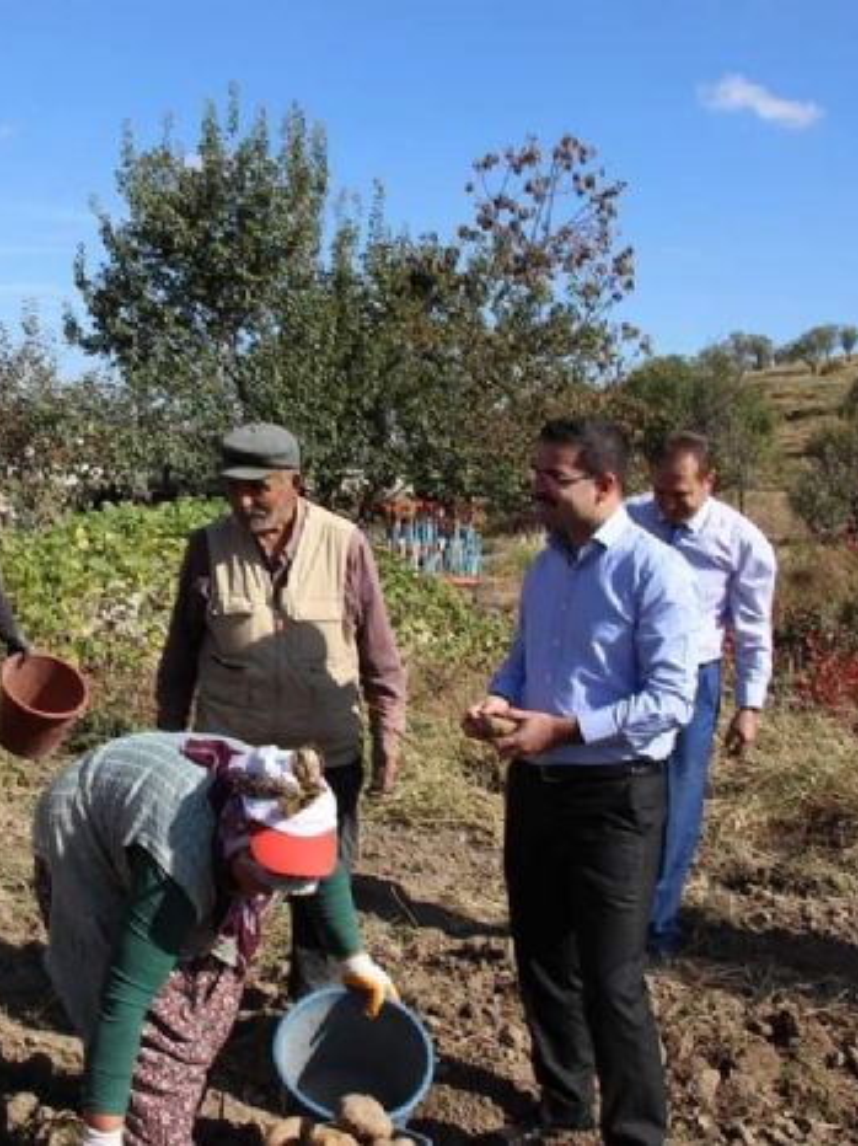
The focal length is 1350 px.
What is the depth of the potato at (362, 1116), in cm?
250.6
